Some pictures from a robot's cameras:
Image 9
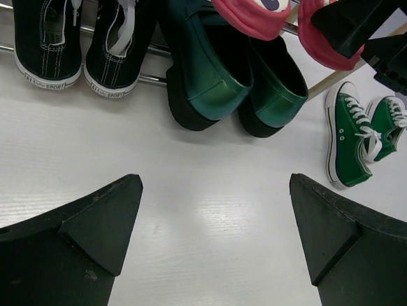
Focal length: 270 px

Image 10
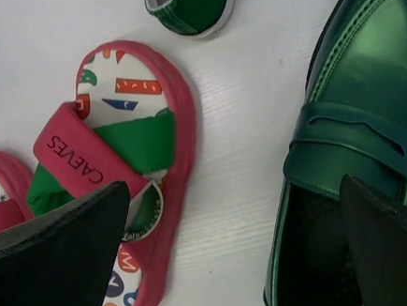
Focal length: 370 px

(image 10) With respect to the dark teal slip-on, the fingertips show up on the left side of the frame.
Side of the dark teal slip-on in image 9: right.
